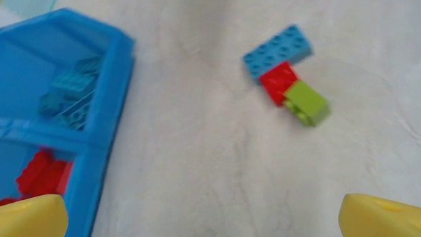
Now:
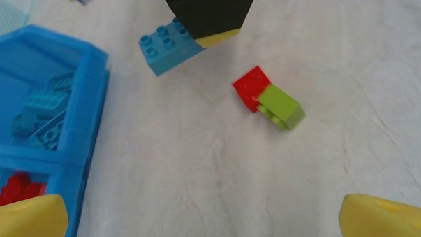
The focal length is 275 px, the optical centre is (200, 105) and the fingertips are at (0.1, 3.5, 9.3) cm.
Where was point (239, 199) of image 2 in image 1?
[259, 190]
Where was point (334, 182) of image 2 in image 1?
[356, 180]
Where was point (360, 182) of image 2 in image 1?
[382, 182]
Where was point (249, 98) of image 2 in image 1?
[276, 93]
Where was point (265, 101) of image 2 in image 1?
[292, 97]
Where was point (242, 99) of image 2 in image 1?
[268, 93]
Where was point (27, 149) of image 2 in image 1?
[57, 127]
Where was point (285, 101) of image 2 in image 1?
[312, 98]
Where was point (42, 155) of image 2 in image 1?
[69, 134]
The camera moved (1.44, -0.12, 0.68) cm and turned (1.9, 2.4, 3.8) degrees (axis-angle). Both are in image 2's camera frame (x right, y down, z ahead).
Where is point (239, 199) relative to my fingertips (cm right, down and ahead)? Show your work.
Same point in image 1: (259, 190)
Lens distortion: small
Without the rotation = (259, 190) rotated by (-1.9, -2.4, -3.8) degrees = (253, 196)
Shift in x = 253 − 239 = 14 px
Pixels from centre = 253 − 200 = 53 px
Depth = (focal length × move right − pixels from centre × move ahead) / shift = (275 × 1.44 − 53 × 0.68) / 14 = (396 − 36.04) / 14 = 359.96 / 14 = 25.7 cm
Right of the camera = (x − centre x) × depth / focal length = (239 − 200) × 25.7 / 275 = 3.6 cm
Down from the camera = (y − centre y) × depth / focal length = (199 − 105) × 25.7 / 275 = 8.8 cm
From the fingertips = (right, down, depth) − fingertips = (3.6, 8.8, 25.7) − (0.1, 3.5, 9.3) = (3.5, 5.3, 16.4) cm
If I closed now, would that point be between the fingertips? no
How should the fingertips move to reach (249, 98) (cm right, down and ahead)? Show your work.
Same point in image 1: (276, 93)
Lens distortion: small
Without the rotation = (276, 93) rotated by (-1.9, -2.4, -3.8) degrees = (263, 98)
Shift in x = 263 − 249 = 14 px
Pixels from centre = 263 − 200 = 63 px
Depth = (focal length × move right − pixels from centre × move ahead) / shift = (275 × 1.44 − 63 × 0.68) / 14 = (396 − 42.84) / 14 = 353.16 / 14 = 25.2 cm
Right of the camera = (x − centre x) × depth / focal length = (249 − 200) × 25.2 / 275 = 4.5 cm
Down from the camera = (y − centre y) × depth / focal length = (98 − 105) × 25.2 / 275 = -0.6 cm
From the fingertips = (right, down, depth) − fingertips = (4.5, -0.6, 25.2) − (0.1, 3.5, 9.3) = (4.4, -4.1, 15.9) cm
If I closed now, would that point be between the fingertips? no
